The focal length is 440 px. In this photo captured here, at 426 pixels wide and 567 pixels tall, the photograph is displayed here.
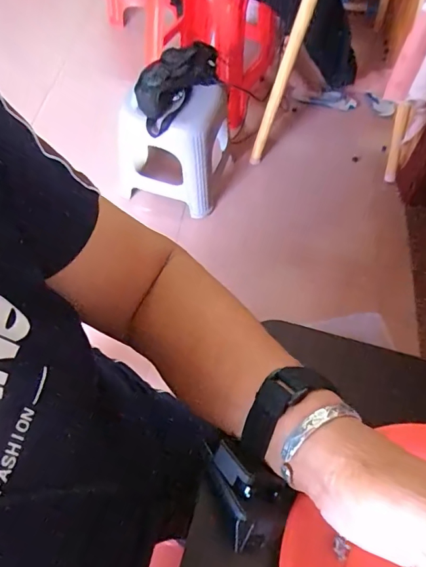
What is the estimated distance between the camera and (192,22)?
4.855ft

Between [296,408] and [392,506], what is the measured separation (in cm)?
6.7

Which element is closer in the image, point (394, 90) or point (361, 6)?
point (394, 90)

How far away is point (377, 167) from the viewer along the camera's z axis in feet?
5.107

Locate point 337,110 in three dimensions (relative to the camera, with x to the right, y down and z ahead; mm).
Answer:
(486, -675, 1703)

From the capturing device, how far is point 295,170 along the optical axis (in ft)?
5.733

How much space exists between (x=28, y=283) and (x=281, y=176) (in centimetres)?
164.2

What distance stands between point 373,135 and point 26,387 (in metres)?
1.638

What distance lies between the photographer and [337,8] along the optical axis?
132.2 centimetres

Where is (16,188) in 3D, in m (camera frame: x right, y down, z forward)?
(-0.116, -0.056, 0.259)

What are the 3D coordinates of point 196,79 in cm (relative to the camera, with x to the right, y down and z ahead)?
(-4.7, -56.8, 121.9)

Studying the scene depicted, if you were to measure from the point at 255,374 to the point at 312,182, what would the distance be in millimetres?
1573

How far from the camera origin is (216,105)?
1.244 metres

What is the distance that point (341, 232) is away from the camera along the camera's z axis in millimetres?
1777

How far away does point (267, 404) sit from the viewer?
251 millimetres

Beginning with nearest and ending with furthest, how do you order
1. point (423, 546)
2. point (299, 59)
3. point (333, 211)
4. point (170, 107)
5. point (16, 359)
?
1. point (423, 546)
2. point (16, 359)
3. point (170, 107)
4. point (299, 59)
5. point (333, 211)

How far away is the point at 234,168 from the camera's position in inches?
58.60

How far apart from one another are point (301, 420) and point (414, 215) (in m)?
1.480

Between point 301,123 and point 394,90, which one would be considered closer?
point 394,90

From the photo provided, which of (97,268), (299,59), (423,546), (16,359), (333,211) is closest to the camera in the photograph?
(423,546)

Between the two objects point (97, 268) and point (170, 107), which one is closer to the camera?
point (97, 268)

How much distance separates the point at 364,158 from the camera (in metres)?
1.575

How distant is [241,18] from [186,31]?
41.2cm
